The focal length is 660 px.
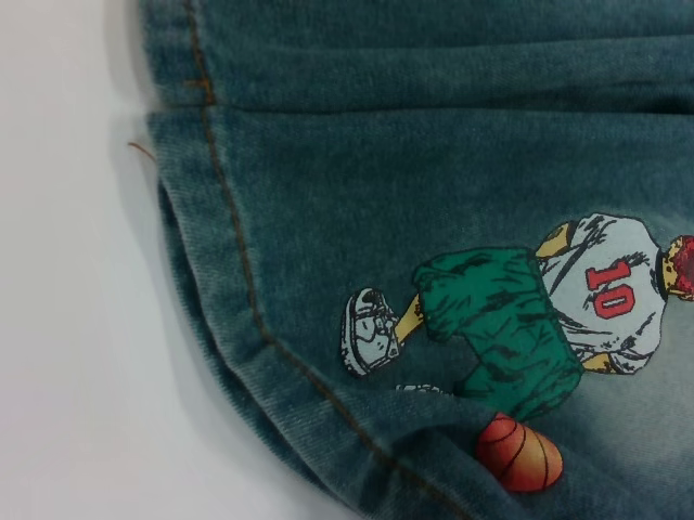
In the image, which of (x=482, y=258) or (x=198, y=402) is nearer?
(x=198, y=402)

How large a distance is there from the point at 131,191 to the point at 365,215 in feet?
0.227

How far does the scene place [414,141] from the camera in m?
0.204

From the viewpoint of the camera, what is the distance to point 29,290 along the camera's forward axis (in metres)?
0.163

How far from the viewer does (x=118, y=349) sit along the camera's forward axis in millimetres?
170

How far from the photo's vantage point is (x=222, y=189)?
0.598 ft

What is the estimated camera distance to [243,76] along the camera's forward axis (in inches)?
7.18

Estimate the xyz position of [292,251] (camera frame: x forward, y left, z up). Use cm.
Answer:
(19.2, 1.4, 0.3)

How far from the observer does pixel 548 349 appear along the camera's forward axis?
0.746 ft

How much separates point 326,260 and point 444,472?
0.223ft

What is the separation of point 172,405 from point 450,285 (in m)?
0.095

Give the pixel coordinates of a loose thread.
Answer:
(141,150)

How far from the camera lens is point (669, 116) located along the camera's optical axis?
246 mm

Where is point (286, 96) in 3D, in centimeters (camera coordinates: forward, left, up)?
(18.7, 1.5, 4.7)

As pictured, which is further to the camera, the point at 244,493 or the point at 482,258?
the point at 482,258

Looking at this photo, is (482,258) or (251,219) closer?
(251,219)

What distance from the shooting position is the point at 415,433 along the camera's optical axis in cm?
18.2

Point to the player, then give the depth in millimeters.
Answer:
[542, 314], 230 millimeters

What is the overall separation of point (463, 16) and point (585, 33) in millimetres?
56
